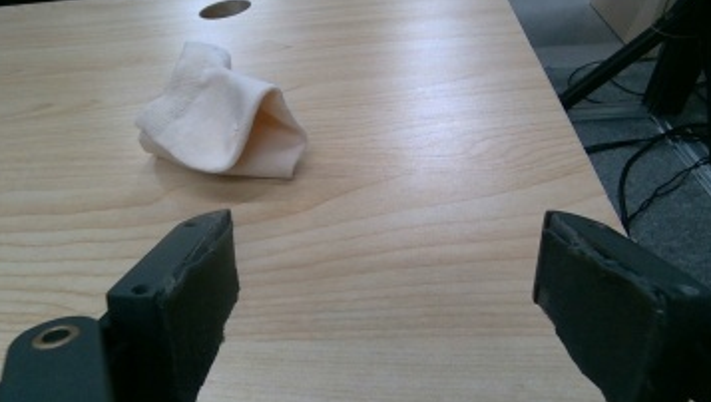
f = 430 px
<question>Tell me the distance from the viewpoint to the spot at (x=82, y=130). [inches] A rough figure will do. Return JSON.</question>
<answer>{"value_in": 11}</answer>
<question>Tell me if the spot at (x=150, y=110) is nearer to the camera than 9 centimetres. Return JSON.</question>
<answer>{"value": false}</answer>
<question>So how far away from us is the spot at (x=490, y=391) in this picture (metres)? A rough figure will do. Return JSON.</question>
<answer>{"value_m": 0.13}</answer>
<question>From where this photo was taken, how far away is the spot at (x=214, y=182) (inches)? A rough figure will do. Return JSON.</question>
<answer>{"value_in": 9}</answer>
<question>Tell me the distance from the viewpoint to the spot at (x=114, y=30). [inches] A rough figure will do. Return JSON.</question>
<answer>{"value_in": 16}</answer>
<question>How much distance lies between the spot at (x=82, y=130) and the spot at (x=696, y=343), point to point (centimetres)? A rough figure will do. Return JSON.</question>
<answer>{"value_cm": 31}</answer>
